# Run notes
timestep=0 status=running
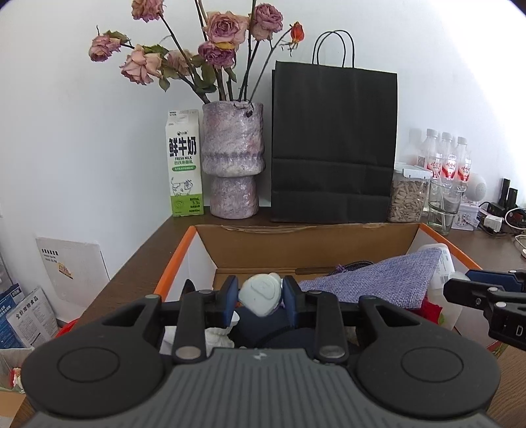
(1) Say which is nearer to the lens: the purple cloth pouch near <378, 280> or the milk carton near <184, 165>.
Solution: the purple cloth pouch
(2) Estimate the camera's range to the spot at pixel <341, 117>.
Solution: about 0.437 m
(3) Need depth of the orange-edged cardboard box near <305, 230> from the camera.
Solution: about 0.314 m
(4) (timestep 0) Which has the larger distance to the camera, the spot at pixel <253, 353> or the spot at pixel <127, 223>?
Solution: the spot at pixel <127, 223>
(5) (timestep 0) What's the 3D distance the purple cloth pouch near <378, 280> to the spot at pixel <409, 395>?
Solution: about 0.159 m
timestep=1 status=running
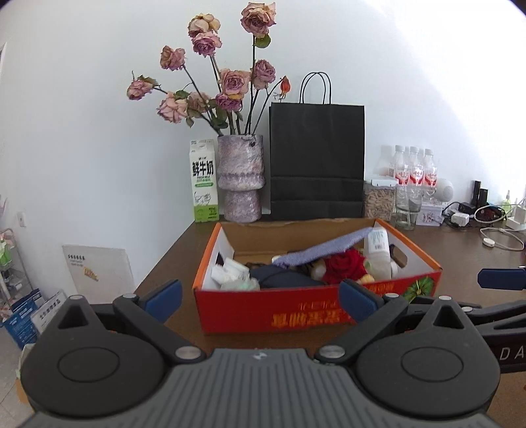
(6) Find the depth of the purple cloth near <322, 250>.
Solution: about 0.325 m
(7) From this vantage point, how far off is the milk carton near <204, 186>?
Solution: about 0.679 m
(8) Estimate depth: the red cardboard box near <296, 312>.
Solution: about 0.273 m
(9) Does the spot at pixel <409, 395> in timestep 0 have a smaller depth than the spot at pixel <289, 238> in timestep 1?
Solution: yes
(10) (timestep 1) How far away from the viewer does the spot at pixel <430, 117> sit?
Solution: about 0.648 m
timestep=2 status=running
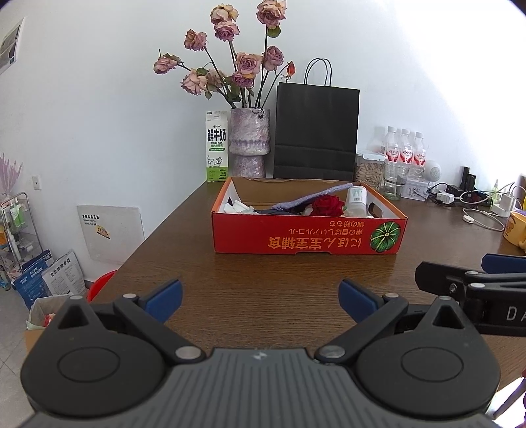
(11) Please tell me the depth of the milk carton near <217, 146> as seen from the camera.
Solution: about 0.764 m
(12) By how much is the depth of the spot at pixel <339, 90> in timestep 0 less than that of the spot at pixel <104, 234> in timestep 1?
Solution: 0.444 m
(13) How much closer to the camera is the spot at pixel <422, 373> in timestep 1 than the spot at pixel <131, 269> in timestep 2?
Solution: 0.304 m
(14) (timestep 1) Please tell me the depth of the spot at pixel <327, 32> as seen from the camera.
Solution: about 0.591 m
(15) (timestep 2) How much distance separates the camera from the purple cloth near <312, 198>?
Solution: about 0.418 m
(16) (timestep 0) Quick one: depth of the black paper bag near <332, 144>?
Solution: about 0.457 m
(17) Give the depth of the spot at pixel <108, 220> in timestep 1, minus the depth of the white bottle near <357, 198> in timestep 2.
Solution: 0.394 m
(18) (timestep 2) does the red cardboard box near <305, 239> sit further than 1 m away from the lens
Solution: no
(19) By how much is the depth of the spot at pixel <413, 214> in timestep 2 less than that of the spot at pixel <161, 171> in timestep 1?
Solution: 0.177 m
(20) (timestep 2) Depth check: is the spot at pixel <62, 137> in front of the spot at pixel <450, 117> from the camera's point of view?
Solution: no
